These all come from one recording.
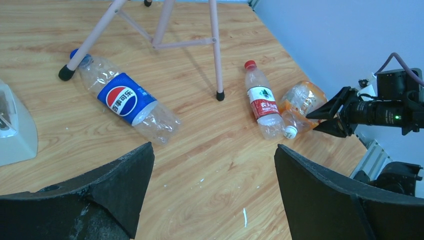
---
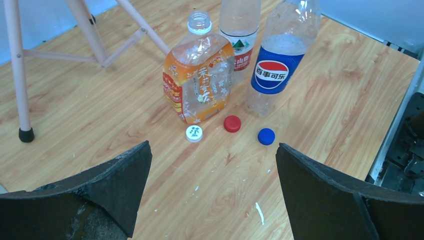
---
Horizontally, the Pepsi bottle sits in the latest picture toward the right.
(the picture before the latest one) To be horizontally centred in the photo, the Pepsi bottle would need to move right.
